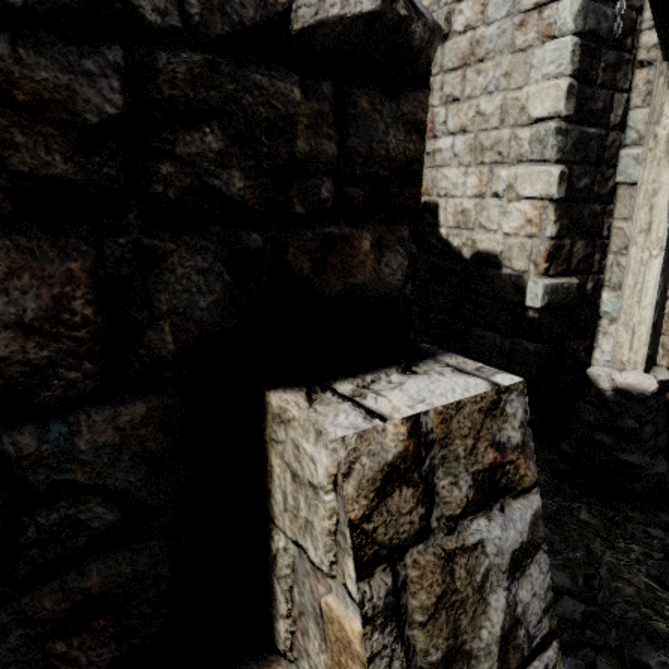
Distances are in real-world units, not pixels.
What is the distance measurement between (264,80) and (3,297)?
91 centimetres

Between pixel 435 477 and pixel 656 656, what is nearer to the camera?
pixel 435 477

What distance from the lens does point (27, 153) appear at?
3.46ft

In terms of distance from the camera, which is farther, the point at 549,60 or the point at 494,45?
the point at 494,45

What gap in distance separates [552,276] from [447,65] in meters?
3.20

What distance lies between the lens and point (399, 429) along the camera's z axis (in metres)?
1.36

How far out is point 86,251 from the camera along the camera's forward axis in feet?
3.90

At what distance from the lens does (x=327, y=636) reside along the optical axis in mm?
1428

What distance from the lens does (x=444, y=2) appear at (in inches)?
241

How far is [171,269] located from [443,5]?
22.0ft

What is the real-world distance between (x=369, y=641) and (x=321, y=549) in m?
0.24

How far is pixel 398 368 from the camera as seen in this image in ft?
5.62

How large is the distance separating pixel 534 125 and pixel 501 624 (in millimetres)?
5122

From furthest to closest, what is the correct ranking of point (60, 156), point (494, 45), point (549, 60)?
point (494, 45)
point (549, 60)
point (60, 156)

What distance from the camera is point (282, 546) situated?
1562 mm

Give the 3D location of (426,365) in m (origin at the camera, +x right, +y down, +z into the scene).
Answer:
(0.33, 0.10, 1.75)

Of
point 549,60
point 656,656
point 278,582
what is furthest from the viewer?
point 549,60

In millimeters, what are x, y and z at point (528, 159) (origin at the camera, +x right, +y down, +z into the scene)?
(2185, -1985, 5300)

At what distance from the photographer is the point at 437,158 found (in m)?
6.64

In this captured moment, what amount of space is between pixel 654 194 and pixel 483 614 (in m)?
4.01

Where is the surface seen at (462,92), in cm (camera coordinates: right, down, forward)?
(168, -319, 606)

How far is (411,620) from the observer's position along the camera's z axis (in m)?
1.38

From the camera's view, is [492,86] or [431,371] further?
[492,86]
